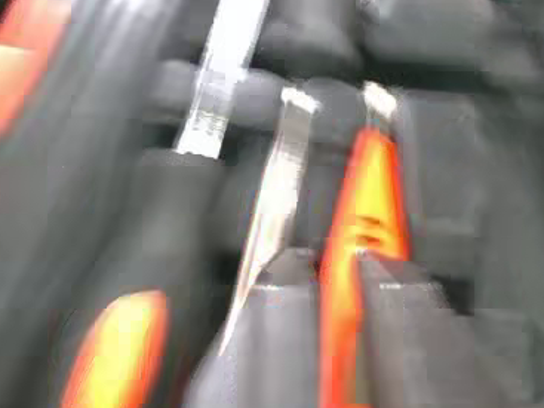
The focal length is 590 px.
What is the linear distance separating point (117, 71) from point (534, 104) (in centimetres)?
11.5

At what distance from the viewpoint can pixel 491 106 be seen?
0.556 ft

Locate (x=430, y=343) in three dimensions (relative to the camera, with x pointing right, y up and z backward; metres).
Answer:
(0.023, -0.021, -0.085)

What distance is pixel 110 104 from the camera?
0.14m

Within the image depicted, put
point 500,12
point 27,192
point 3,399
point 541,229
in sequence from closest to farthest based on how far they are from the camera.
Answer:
point 3,399, point 27,192, point 541,229, point 500,12

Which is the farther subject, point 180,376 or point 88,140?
point 88,140

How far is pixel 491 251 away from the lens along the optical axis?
139 millimetres

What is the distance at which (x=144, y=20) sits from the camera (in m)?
0.16

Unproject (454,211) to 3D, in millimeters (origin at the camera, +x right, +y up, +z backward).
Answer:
(39, -2, -124)

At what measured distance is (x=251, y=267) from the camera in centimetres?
12.1

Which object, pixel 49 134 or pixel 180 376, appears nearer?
pixel 180 376

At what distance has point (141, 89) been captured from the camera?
0.14m

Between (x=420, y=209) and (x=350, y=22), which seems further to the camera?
(x=350, y=22)

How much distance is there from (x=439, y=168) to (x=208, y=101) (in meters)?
0.06

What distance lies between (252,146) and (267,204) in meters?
0.02

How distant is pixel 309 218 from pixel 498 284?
4.7 cm

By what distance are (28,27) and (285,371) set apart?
0.413ft

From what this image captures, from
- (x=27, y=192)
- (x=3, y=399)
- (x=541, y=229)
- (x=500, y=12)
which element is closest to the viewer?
(x=3, y=399)

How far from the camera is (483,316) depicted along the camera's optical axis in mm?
128

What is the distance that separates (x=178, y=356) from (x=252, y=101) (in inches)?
2.75

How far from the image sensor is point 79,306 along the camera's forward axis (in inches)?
4.27

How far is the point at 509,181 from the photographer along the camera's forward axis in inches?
6.02

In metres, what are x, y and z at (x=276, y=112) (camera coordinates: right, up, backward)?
(0.001, 0.022, -0.144)
